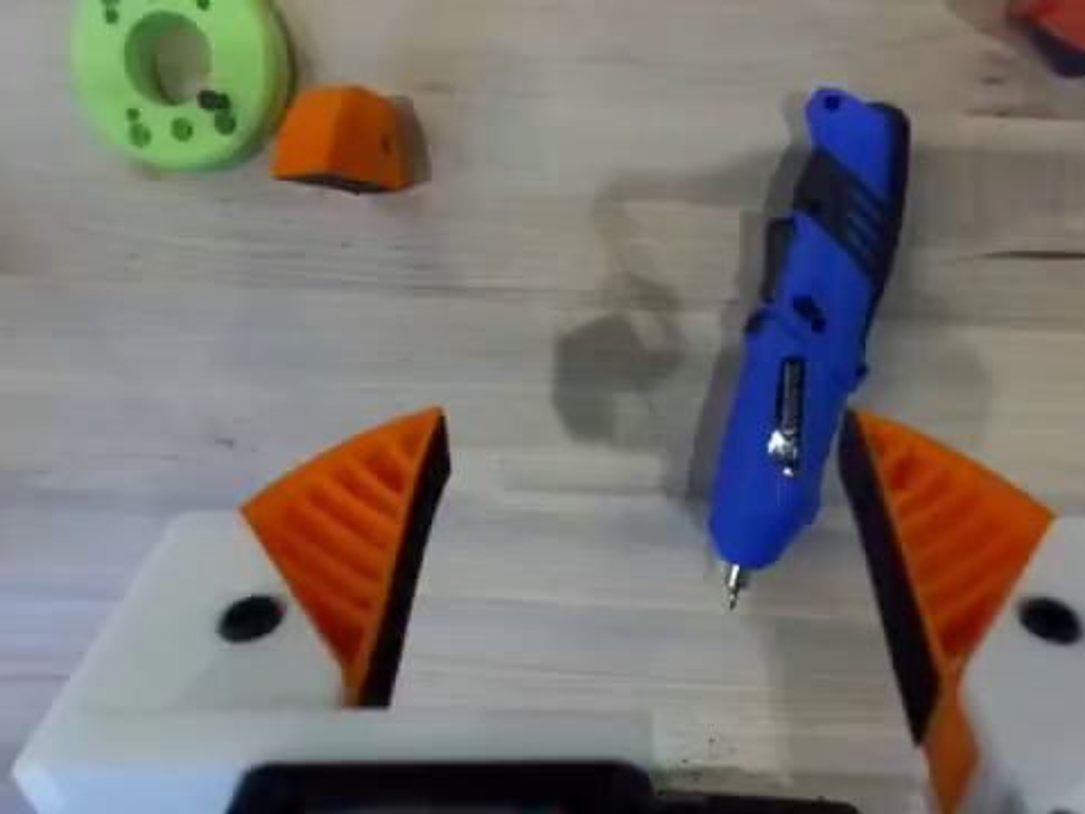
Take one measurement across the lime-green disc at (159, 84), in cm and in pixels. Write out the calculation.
True size: about 8.8 cm
Edge pixels: (75, 84), (288, 84)
Size in the image = 288 - 75 = 213 px
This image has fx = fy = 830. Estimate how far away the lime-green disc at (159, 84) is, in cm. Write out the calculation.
Distance from the camera = focal length * true size / size in the image = 830 * 8.8 / 213 = 34.3 cm
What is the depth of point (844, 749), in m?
0.41
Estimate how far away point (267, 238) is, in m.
0.38
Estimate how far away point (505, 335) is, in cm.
38.2
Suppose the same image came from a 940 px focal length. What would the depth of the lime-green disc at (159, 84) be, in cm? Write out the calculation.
Distance from the camera = focal length * true size / size in the image = 940 * 8.8 / 213 = 38.8 cm
